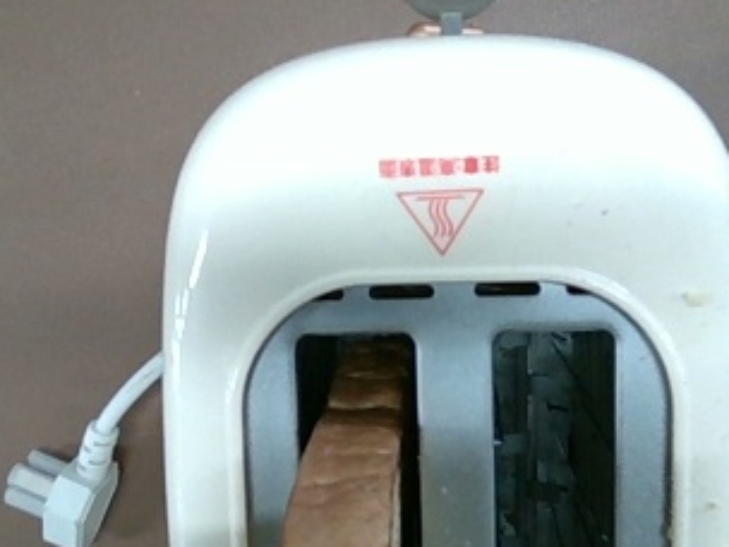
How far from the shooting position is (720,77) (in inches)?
13.17

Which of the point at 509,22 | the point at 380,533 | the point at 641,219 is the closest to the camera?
the point at 380,533

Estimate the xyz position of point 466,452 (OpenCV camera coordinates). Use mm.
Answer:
(22, 38, 197)

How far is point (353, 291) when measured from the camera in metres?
0.194

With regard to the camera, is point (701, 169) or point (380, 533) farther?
point (701, 169)

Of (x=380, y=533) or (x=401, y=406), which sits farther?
(x=401, y=406)

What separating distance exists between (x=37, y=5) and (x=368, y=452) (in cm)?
24.8

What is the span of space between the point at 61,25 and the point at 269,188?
8.01 inches

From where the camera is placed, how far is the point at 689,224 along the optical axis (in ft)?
0.605

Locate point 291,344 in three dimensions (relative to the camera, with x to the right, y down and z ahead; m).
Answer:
(-0.015, 0.015, 0.196)

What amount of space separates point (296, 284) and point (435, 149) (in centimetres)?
3.9

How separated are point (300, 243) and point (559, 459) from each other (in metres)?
0.078

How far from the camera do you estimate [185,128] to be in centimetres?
35.2

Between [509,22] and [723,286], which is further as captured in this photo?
[509,22]

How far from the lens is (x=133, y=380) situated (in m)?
0.358

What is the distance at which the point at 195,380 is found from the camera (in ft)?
0.643

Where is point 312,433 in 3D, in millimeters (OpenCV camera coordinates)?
(-11, 35, 206)

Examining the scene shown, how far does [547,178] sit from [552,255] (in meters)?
0.015

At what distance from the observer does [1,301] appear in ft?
1.201

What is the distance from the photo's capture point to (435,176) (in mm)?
185

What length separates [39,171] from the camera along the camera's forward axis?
0.359 metres

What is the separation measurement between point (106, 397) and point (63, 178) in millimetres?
86

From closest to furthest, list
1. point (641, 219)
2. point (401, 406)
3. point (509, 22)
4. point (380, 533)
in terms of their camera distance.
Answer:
point (380, 533) < point (641, 219) < point (401, 406) < point (509, 22)
